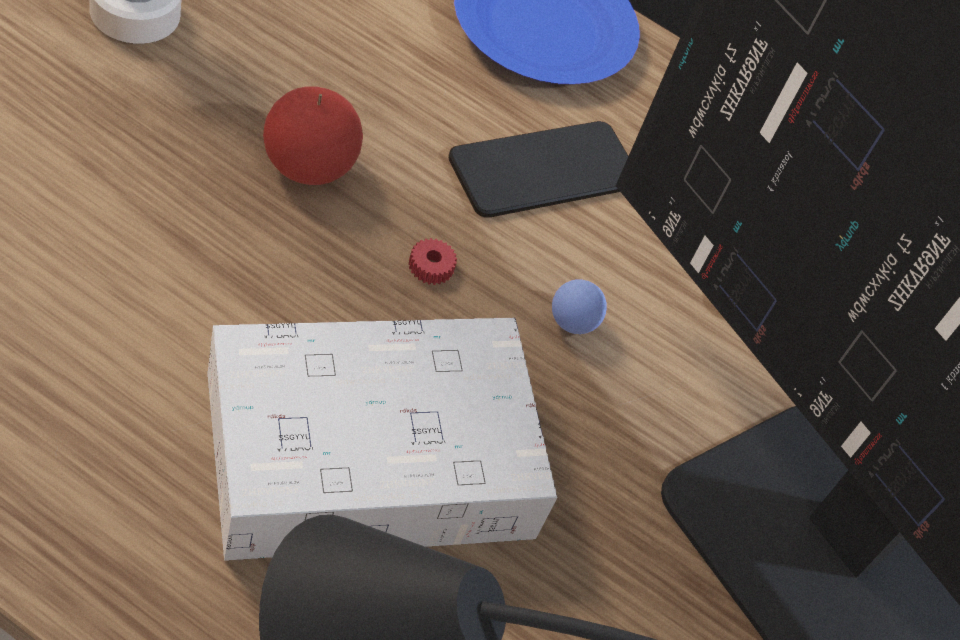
* **closer one (the box located at (x=376, y=431), the phone located at (x=539, y=168)):** The box.
* **the gear located at (x=429, y=267) grip opening:** 3.7 centimetres.
* **the ball located at (x=579, y=306) real width:** 4.2 centimetres.
